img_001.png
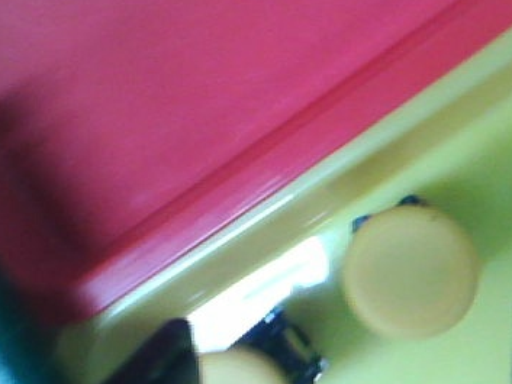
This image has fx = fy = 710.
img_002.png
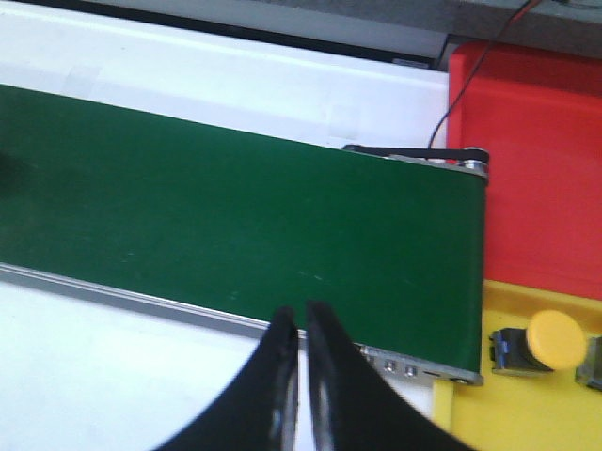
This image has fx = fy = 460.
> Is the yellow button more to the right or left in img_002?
right
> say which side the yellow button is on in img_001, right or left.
right
